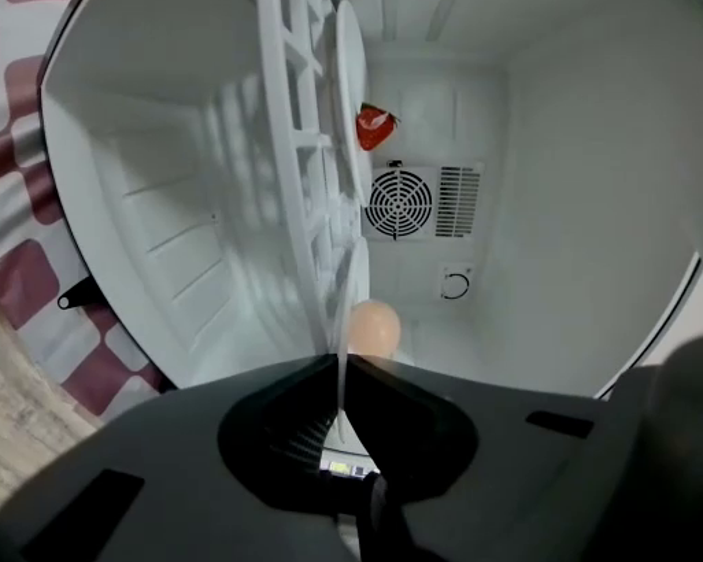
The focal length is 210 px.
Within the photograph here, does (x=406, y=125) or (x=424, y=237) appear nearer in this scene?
(x=406, y=125)

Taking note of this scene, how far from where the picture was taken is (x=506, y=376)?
20.3 cm

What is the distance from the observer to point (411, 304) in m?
0.32

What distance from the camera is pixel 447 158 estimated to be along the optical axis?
0.20 metres

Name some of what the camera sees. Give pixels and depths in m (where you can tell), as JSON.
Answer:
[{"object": "fan grille", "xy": [402, 202], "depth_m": 0.223}, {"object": "plate", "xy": [351, 59]}, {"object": "wire shelf", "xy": [293, 128]}, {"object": "egg", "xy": [373, 328]}]

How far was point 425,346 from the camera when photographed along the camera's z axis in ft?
0.89

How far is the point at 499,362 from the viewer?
220 millimetres

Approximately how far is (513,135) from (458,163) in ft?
0.24

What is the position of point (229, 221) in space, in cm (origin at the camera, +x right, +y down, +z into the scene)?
(-18.0, -8.5, 26.8)

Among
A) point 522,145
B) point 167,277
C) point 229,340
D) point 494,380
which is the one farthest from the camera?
point 229,340

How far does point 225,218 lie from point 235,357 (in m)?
0.20

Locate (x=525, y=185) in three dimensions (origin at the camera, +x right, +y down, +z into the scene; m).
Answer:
(0.181, -0.092, 0.164)

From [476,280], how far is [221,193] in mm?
384

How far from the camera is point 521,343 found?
18.5cm

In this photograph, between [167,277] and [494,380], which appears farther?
[494,380]

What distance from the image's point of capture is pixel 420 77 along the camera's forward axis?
5.88 inches

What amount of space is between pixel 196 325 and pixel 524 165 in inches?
16.74

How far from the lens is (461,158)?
7.57 inches
